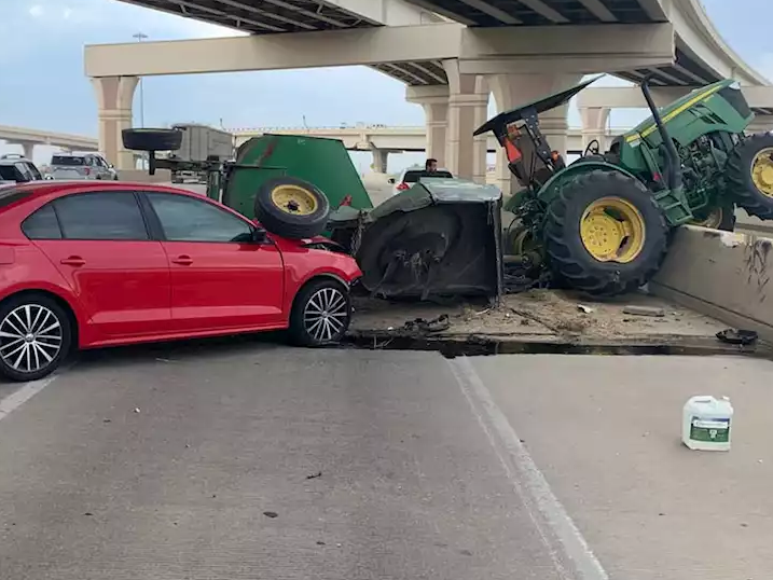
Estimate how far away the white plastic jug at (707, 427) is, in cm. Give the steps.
Edge pixels: (707, 395), (707, 451)
Physical size ≈ 33.7 cm
Apparent size = 451 - 395 = 56 px
Focal length ≈ 960 px
Distance from the camera = focal length * physical size / apparent size = 960 * 33.7 / 56 = 577.7 cm
